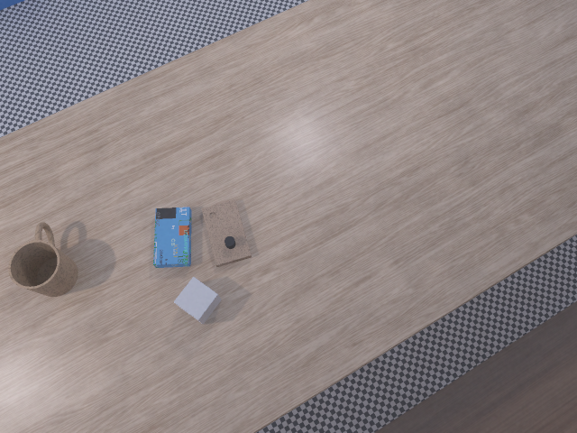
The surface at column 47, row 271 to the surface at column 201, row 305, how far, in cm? 29 centimetres.
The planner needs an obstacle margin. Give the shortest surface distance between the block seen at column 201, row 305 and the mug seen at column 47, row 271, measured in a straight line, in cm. 18 centimetres.
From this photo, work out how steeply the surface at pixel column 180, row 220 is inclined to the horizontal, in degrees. 0°.
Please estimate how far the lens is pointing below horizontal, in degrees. 70°.
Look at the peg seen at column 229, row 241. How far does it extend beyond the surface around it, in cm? 2 centimetres.
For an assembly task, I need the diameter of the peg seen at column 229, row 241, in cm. 2 centimetres.
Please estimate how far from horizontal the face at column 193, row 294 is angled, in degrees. 0°.
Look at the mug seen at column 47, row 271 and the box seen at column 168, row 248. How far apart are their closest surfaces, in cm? 13 centimetres.
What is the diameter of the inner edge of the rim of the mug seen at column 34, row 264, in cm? 7 centimetres.
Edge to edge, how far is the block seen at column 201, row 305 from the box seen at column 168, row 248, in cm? 3 centimetres.
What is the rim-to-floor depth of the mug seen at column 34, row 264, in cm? 8 centimetres.
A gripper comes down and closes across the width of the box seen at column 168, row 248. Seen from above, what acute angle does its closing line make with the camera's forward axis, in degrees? 87°.
